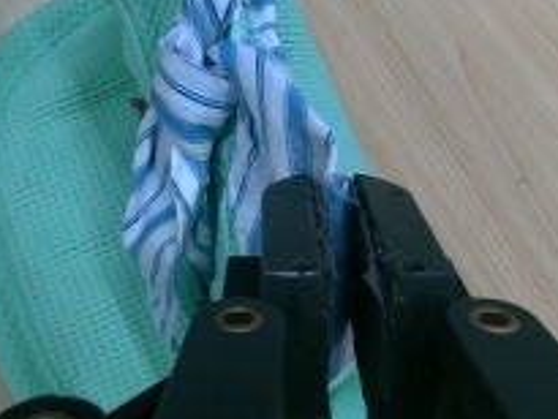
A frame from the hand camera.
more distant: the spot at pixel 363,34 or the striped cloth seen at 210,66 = spot at pixel 363,34
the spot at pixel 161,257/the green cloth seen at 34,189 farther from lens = green cloth seen at 34,189
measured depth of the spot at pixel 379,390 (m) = 0.08
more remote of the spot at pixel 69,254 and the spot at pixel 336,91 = spot at pixel 336,91
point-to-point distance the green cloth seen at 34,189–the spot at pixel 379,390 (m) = 0.14
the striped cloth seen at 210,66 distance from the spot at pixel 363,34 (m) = 0.14
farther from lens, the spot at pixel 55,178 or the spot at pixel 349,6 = spot at pixel 349,6
